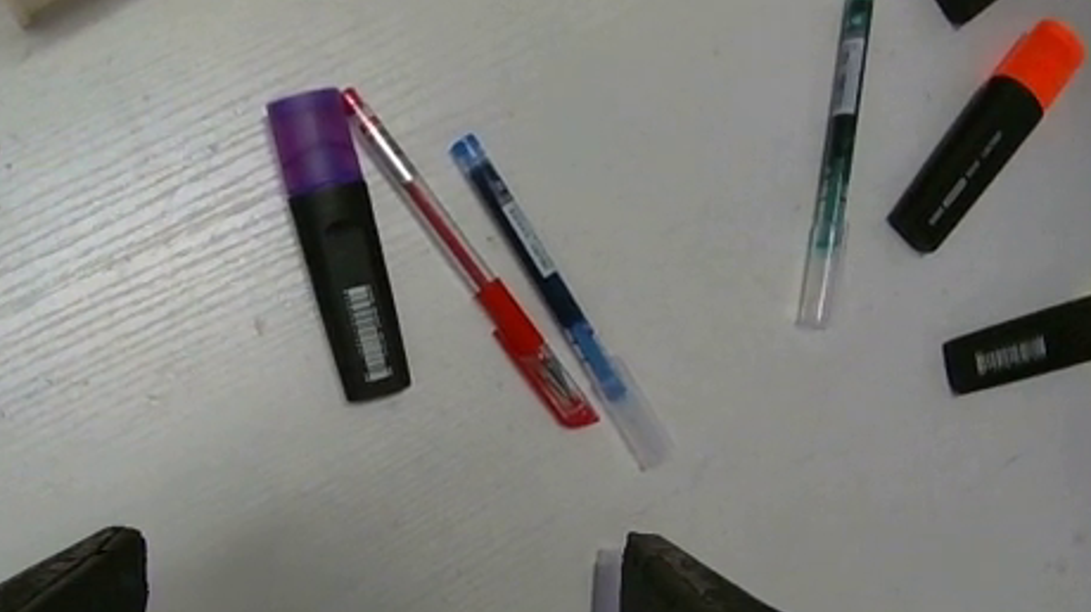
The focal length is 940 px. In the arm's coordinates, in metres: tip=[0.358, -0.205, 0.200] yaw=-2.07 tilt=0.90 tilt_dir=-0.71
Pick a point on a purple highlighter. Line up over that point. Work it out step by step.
Purple highlighter: pixel (330, 214)
Spot straight below the gripper: (269, 486)
Error right in the picture ≈ 0.019 m
Error up in the picture ≈ 0.092 m
Picture right, in the arm's axes = (cos(yaw), sin(yaw)) = (cos(-2.07), sin(-2.07)) = (-0.479, -0.878)
Picture up, in the arm's axes = (-sin(yaw), cos(yaw)) = (0.878, -0.479)
Move = error right × picture right + error up × picture up = 0.019 × (-0.479, -0.878) + 0.092 × (0.878, -0.479) = (0.072, -0.061) m
New position = tip + move = (0.358, -0.205) + (0.072, -0.061) = (0.430, -0.266) m
Distance to move = √(0.072² + (-0.061)²) = 0.094 m
Lined up to begin with (within 0.02 m)? 0.094 ≥ 0.02, so no
